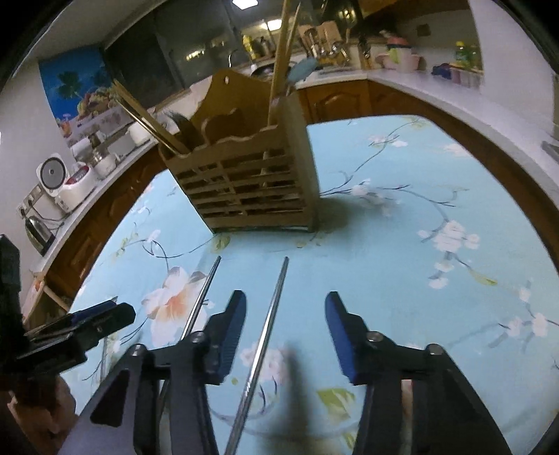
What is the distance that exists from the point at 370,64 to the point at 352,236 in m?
1.54

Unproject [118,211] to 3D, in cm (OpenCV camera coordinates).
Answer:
(-91.7, -16.2, 92.6)

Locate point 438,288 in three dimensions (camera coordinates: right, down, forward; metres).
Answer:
(0.126, 0.039, 0.139)

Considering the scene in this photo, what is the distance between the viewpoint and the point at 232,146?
0.562ft

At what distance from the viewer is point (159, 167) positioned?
4.148 feet

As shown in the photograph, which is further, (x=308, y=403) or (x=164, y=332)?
(x=164, y=332)

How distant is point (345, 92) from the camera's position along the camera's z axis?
93.5 centimetres

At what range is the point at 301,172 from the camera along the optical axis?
0.610 ft

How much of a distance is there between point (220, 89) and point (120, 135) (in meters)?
1.96

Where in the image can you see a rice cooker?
(63, 185)

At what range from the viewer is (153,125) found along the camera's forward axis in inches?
6.90

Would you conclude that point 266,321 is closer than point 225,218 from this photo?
Yes

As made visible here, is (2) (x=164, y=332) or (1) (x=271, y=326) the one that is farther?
(2) (x=164, y=332)

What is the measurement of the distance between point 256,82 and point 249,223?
15.7 cm

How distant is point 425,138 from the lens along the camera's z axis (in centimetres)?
30.3

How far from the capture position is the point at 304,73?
154 millimetres

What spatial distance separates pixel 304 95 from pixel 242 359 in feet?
3.98

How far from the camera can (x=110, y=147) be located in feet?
3.93
